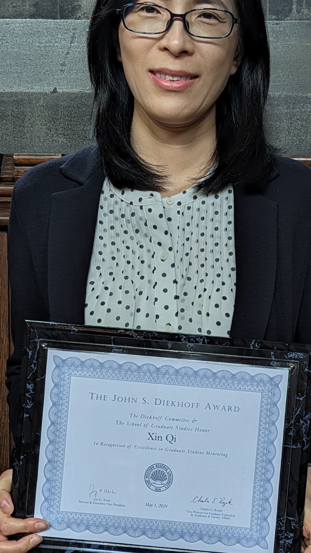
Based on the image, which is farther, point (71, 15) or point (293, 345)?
point (71, 15)

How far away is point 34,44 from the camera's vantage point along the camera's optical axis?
1.71m

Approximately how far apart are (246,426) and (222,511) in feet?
0.36

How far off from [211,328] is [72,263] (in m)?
0.20

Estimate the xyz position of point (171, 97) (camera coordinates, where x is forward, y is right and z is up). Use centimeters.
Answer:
(109, 2, 23)

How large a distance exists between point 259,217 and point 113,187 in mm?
206

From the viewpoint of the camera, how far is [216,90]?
1129mm

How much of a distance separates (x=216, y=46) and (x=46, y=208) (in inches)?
12.3

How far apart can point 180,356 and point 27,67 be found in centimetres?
84

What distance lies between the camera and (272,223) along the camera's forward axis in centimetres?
112

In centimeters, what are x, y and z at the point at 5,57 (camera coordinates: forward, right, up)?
(168, -29, 42)

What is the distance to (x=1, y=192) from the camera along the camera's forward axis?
1.49 metres

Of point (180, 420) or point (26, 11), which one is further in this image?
point (26, 11)

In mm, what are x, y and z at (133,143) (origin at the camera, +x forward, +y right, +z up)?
(1202, -29, 185)

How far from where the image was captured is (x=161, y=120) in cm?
112

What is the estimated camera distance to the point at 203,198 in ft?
3.79

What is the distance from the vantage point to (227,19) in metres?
1.12

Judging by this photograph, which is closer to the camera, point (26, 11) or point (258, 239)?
point (258, 239)

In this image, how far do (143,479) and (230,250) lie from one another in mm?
327

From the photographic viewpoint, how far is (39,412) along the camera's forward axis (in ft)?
3.48

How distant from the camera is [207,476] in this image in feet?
3.39
